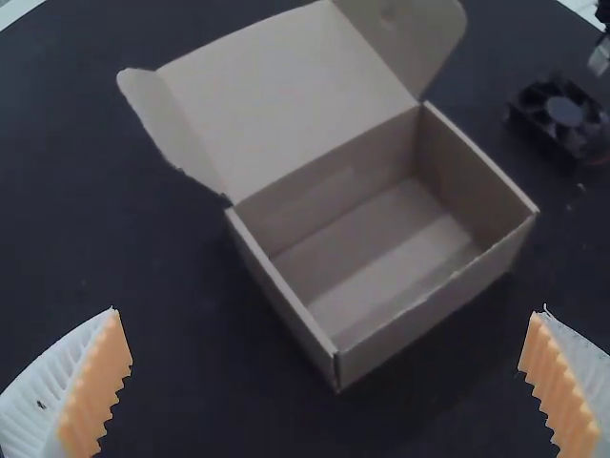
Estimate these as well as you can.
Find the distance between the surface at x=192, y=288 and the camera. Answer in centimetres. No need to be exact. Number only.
41

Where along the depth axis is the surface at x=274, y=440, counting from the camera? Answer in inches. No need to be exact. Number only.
14

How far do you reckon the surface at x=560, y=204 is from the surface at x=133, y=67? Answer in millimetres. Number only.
498

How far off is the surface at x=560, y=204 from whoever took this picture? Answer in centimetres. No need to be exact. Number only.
44

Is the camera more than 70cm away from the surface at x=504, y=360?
Nope

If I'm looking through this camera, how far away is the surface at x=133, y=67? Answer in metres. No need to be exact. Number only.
0.57

